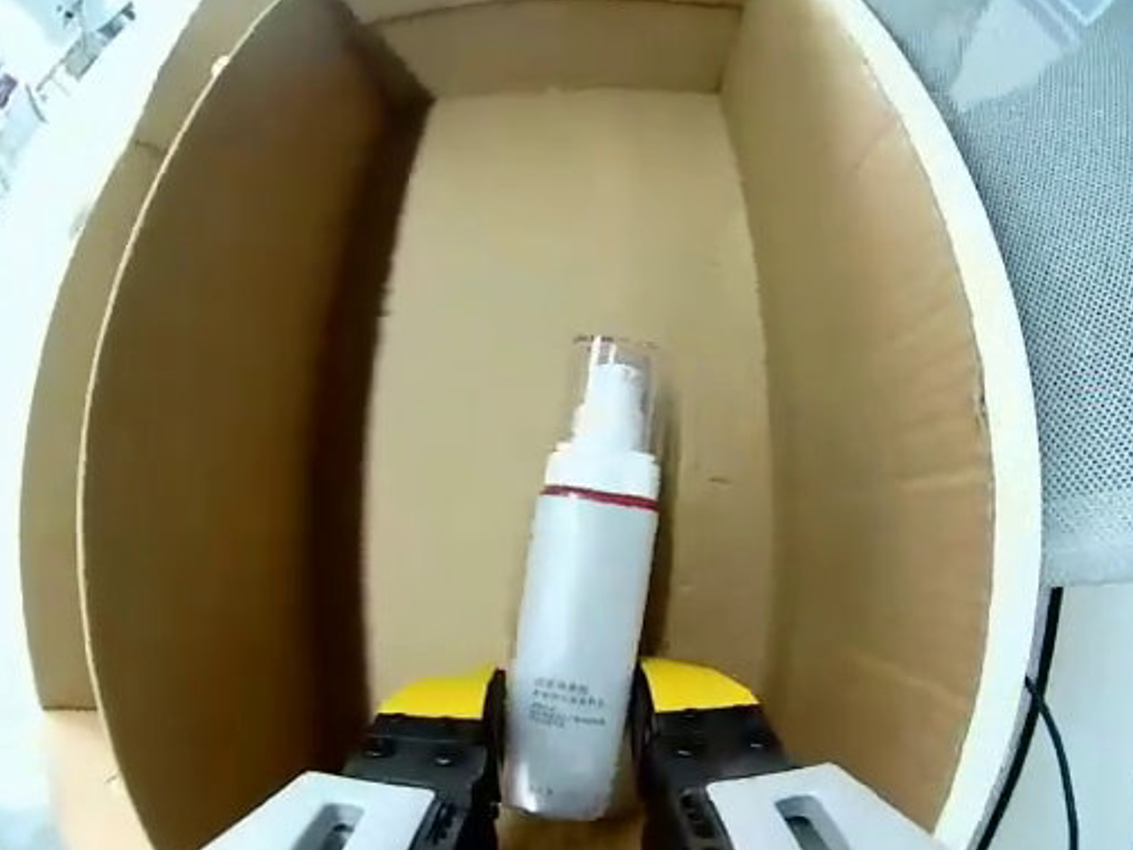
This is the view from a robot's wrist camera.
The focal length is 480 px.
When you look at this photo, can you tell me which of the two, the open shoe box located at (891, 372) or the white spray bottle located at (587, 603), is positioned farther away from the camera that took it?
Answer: the white spray bottle
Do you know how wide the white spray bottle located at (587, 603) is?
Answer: about 2.9 cm
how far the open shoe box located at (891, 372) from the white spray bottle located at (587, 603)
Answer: about 8.0 cm
